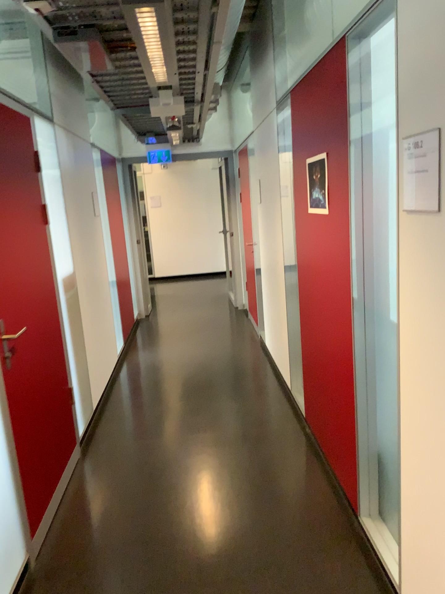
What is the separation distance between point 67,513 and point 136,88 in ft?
8.47

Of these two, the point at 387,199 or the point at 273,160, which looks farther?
the point at 273,160

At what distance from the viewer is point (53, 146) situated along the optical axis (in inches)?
129

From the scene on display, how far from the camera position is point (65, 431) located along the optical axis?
115 inches

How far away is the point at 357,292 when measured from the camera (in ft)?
6.86

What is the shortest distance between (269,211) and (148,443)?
2141 millimetres

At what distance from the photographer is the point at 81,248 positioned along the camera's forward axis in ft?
12.6

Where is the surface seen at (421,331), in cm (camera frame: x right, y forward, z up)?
(60, 148, -12)

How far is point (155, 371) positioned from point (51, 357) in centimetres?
195

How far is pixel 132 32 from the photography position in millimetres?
2172

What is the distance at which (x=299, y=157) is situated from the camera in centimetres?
278

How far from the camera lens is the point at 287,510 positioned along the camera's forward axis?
97.7 inches

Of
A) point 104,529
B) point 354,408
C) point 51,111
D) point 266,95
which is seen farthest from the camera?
point 266,95

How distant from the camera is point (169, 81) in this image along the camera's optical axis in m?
2.82

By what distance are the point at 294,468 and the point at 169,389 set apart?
1.61m

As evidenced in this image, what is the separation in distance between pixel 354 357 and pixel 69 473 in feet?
6.14

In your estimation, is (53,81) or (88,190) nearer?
(53,81)

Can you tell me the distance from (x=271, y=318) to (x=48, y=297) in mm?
2160

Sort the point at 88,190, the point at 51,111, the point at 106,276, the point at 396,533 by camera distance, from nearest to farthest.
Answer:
the point at 396,533
the point at 51,111
the point at 88,190
the point at 106,276

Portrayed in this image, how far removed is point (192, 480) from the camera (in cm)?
283

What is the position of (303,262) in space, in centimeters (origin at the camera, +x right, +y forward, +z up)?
(47, 281, 16)

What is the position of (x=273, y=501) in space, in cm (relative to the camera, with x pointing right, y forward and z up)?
(27, 257, -110)

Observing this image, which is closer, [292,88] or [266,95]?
[292,88]
